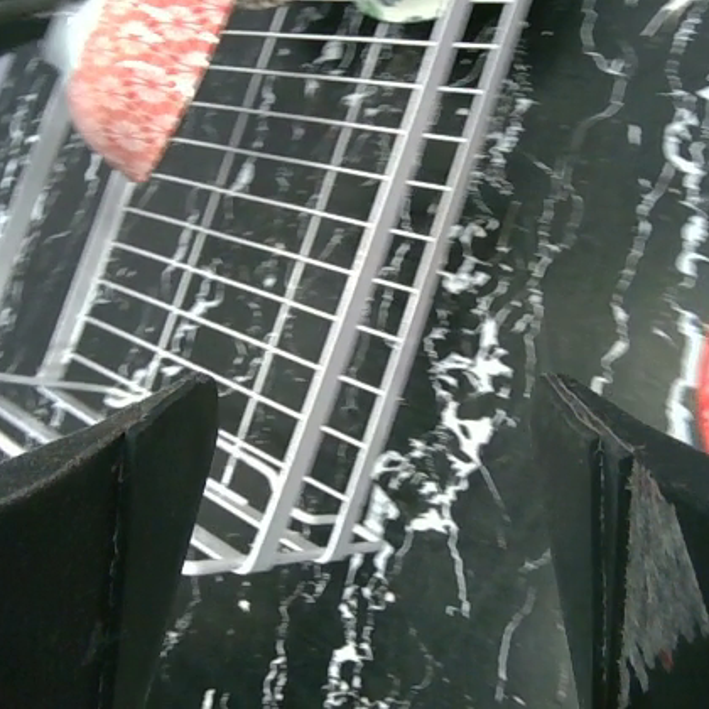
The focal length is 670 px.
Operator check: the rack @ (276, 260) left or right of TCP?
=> Hmm, left.
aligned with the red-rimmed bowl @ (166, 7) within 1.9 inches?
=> no
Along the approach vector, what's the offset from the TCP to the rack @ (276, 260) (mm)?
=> About 221 millimeters.
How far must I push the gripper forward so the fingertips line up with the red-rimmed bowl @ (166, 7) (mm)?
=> It's 177 millimeters.
